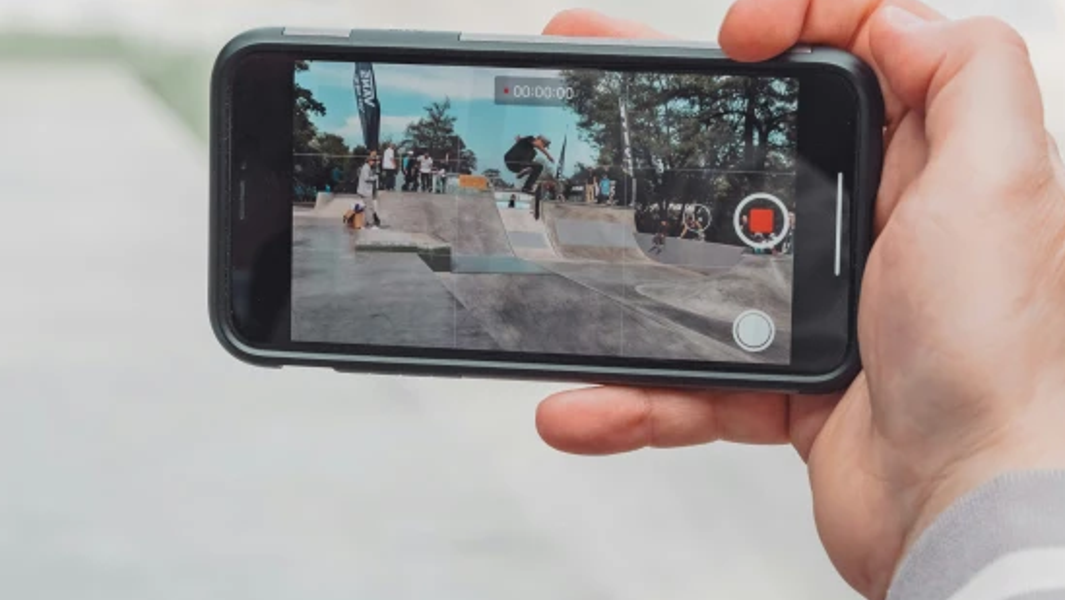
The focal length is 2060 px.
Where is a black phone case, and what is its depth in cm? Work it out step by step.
Location: (563, 57)
Edges: (214, 167), (871, 208)
Span in pixels = √((871 − 214)² + (208 − 167)²) = 658 px
Real span ≈ 14.9 cm
Depth = focal length × real span ÷ span in pixels = 2060 × 14.9 ÷ 658 = 46.6 cm
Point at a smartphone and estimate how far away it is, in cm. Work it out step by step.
Location: (542, 208)
Edges: (216, 191), (868, 220)
Span in pixels = √((868 − 216)² + (220 − 191)²) = 653 px
Real span ≈ 14.8 cm
Depth = focal length × real span ÷ span in pixels = 2060 × 14.8 ÷ 653 = 46.7 cm
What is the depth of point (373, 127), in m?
0.47
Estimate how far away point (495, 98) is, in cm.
46.7
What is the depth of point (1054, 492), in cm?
38.0
